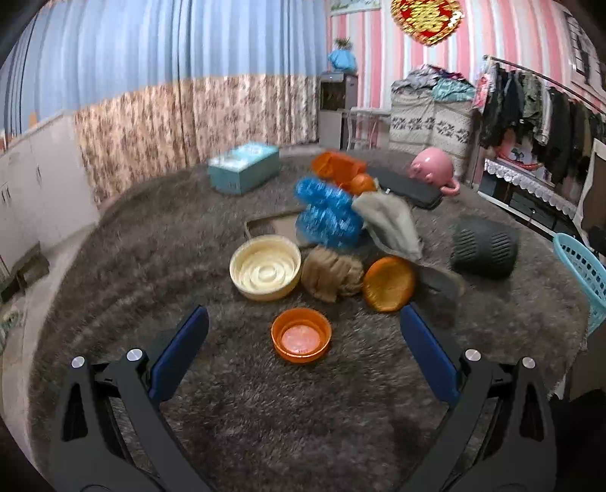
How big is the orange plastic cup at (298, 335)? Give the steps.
Actual size ≈ 4.1 cm
Opposite edges: (271, 335), (331, 335)
Apparent size = 331 - 271 = 60 px
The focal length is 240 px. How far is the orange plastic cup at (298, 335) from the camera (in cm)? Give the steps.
Depth = focal length · actual size / apparent size = 240 · 4.1 / 60 = 16.4 cm
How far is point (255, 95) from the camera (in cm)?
219.2
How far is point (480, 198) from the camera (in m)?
0.36
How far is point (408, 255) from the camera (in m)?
0.20
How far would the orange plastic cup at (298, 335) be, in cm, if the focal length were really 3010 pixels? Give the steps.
Depth = focal length · actual size / apparent size = 3010 · 4.1 / 60 = 205.7 cm
